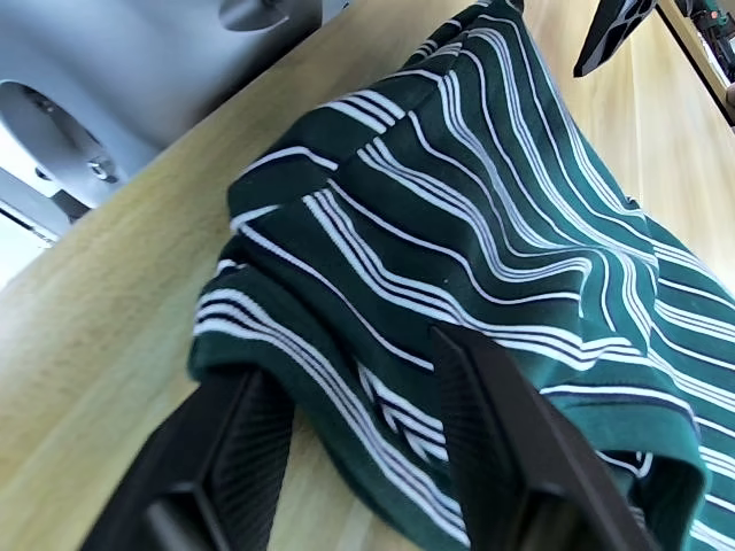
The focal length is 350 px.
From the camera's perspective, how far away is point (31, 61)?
102 millimetres

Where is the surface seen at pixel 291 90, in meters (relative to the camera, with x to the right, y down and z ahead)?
(-0.030, -0.079, 0.134)

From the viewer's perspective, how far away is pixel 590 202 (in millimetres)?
200

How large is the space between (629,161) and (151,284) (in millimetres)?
346

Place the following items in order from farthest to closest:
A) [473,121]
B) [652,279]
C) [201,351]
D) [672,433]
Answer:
[652,279], [473,121], [672,433], [201,351]

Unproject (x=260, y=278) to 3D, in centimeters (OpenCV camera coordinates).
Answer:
(-2.8, -0.5, 8.9)

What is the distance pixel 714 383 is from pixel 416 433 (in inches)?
8.03

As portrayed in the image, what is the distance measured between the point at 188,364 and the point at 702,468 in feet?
0.559

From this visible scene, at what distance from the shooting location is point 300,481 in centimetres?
9.3

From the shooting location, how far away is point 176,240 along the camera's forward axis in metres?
0.094

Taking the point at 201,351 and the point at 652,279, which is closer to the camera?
the point at 201,351

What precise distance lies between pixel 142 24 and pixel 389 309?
0.114 m

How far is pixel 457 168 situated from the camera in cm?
14.2

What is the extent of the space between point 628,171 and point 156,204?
32.4 cm

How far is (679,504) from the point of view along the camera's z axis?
0.420ft

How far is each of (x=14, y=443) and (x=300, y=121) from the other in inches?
4.24

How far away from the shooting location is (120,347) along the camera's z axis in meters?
0.080

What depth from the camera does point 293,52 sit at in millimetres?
140

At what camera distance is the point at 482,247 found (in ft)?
0.444

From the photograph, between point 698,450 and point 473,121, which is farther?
point 473,121

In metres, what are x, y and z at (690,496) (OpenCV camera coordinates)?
(0.120, 0.075, 0.127)

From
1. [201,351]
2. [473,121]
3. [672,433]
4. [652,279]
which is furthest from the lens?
[652,279]

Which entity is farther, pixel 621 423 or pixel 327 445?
pixel 621 423
